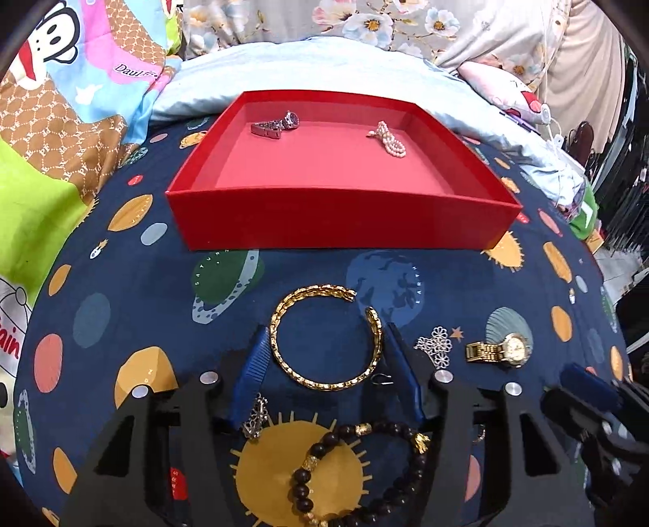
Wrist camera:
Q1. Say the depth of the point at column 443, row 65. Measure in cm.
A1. 79.7

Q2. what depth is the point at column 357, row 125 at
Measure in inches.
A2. 12.1

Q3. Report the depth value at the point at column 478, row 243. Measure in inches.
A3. 6.7

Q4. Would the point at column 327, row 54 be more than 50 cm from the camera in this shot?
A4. Yes

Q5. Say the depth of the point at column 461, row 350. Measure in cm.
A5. 13.0

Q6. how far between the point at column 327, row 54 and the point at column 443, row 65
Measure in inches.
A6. 23.4

